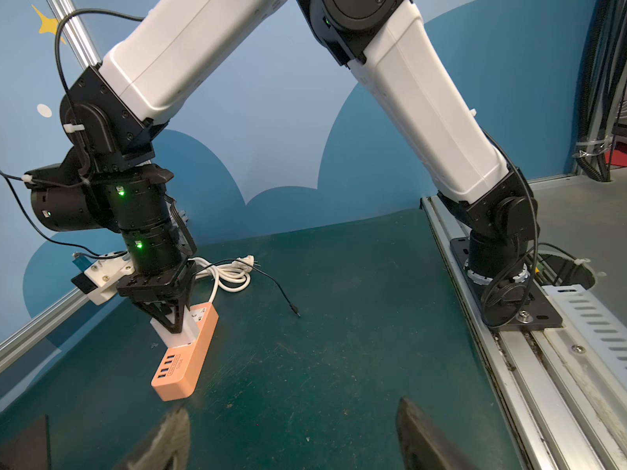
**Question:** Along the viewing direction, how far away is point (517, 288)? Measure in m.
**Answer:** 0.335 m

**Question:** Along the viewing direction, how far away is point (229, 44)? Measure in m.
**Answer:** 0.227 m

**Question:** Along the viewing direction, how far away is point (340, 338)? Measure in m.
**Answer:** 0.354 m

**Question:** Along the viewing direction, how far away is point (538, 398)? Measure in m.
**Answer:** 0.253 m

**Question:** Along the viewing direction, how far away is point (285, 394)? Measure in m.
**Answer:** 0.298 m

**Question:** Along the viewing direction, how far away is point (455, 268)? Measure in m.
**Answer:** 0.420 m

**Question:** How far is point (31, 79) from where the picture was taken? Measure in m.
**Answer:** 0.489 m

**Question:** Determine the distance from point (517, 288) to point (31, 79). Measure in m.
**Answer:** 0.880 m

